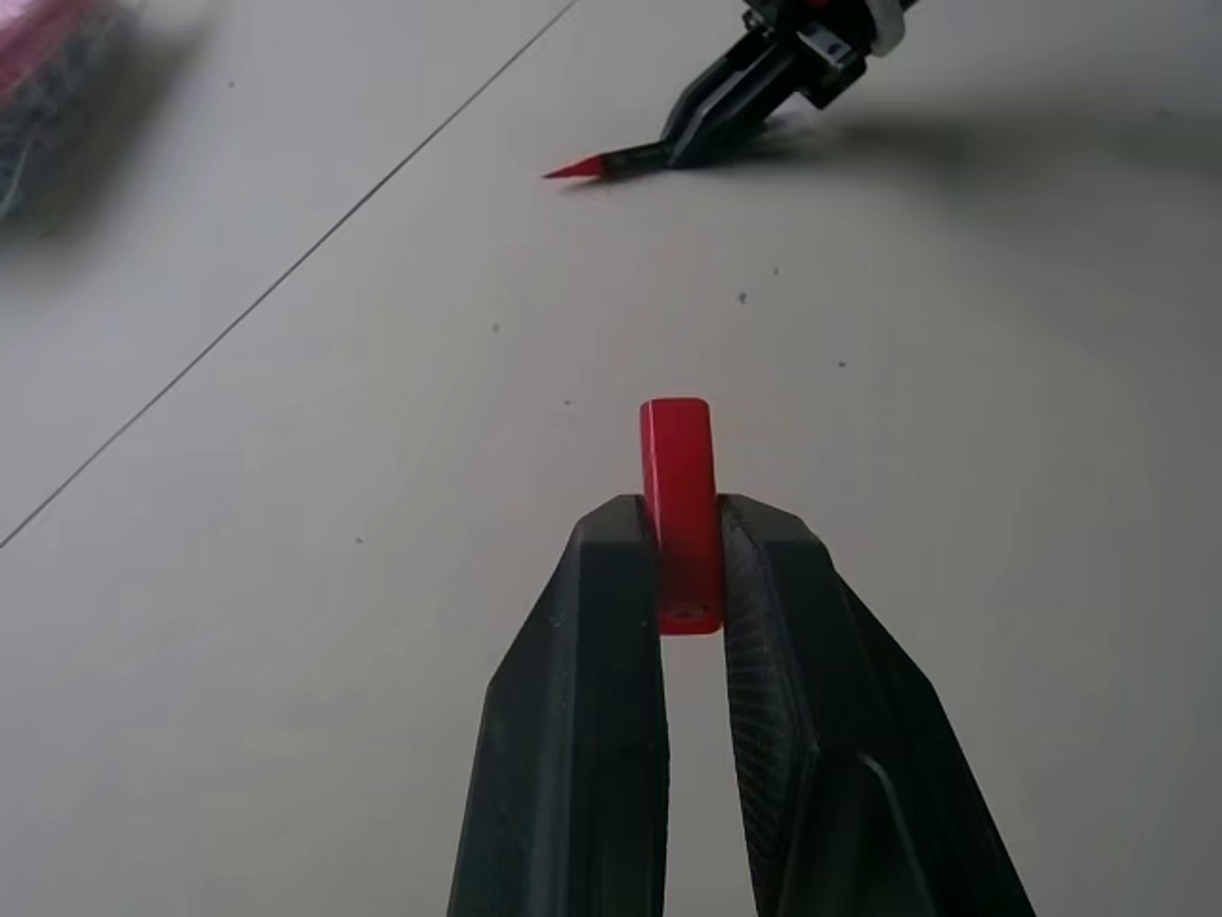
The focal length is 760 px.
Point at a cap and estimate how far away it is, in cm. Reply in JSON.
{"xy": [680, 503], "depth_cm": 9.8}
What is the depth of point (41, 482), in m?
0.252
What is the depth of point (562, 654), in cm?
6.7
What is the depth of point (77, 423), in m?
0.266
